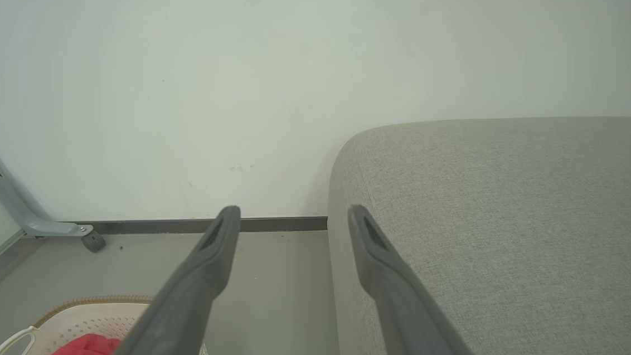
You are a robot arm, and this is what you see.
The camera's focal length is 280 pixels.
point <569, 312> depth value ... 7 in.
point <244, 313> depth value ... 22 in.
point <97, 312> depth value ... 17 in.
